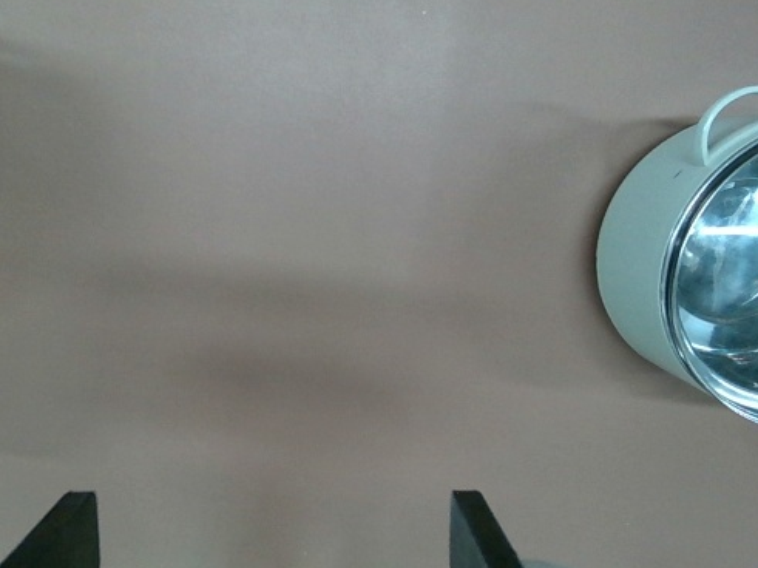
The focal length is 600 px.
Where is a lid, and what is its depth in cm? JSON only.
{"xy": [735, 290], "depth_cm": 55.3}
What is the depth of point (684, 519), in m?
0.642
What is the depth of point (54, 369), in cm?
61.2
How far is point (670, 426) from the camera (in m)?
0.619
